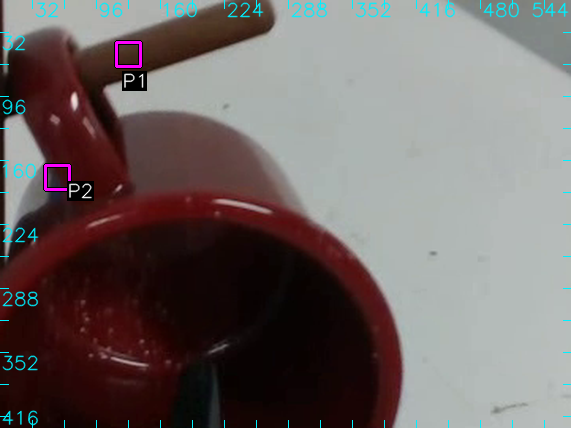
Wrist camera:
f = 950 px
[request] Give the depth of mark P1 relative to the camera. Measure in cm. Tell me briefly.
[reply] Looks like 19.4 cm.
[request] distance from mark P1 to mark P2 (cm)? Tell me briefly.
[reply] My estimate is 3.0 cm.
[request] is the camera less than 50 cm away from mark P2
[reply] Yep.
